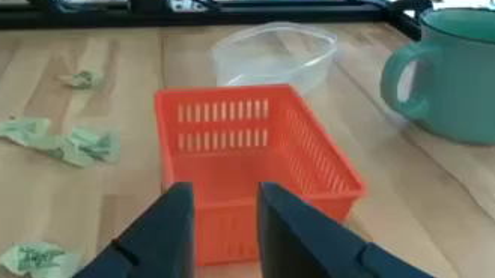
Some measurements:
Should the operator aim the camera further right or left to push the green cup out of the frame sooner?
left
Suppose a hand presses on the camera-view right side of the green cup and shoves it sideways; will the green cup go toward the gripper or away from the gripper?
toward the gripper
